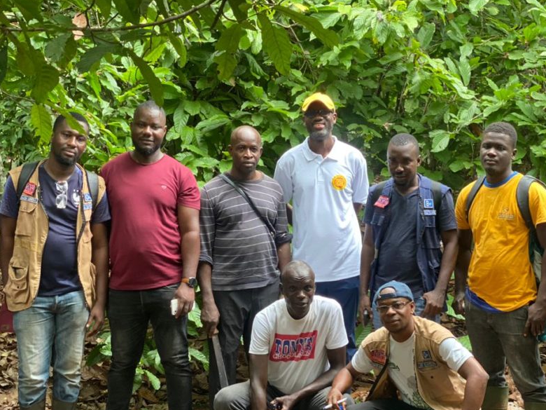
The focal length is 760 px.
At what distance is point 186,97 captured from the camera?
6.15 metres

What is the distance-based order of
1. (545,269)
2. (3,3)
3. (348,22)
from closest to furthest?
(3,3)
(545,269)
(348,22)

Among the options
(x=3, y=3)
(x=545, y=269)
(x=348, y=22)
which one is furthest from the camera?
(x=348, y=22)

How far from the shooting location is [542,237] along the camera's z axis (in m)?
4.30

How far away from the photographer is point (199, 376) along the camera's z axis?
636 cm

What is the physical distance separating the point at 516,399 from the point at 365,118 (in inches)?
101

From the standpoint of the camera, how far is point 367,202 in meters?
5.12

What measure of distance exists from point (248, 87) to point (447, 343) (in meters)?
2.74

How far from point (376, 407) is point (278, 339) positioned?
69cm

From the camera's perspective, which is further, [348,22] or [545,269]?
[348,22]

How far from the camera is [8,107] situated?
25.0 ft

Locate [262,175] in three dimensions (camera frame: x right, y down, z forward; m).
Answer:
(-0.07, -0.19, 5.04)

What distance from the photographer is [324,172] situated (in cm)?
507

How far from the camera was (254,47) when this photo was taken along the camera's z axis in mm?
5410

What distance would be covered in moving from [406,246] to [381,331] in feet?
2.37

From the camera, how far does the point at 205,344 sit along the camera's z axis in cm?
596

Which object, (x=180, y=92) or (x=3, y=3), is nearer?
(x=3, y=3)

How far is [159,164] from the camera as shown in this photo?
15.8 ft

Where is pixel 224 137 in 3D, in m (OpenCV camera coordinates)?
(-0.38, -0.53, 6.04)

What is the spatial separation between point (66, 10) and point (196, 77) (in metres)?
1.15

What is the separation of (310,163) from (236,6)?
3106mm

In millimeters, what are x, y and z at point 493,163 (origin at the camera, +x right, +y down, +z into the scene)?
(1288, -242, 4427)
